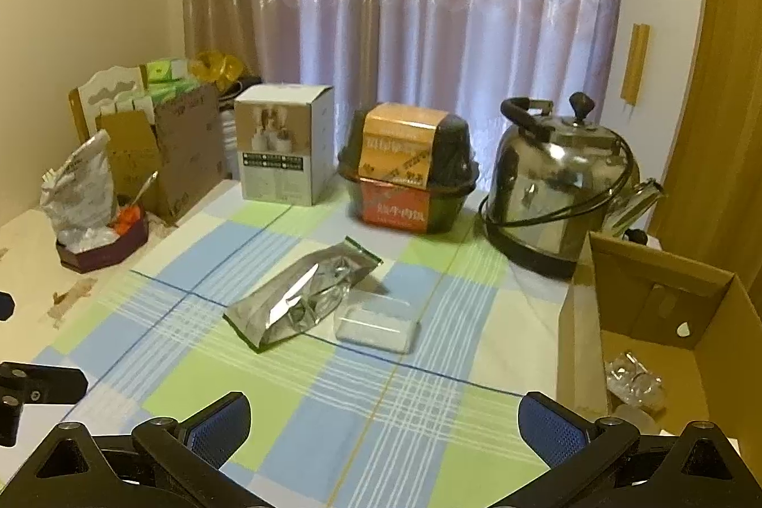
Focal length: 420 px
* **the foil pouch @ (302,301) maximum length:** 18.5 centimetres
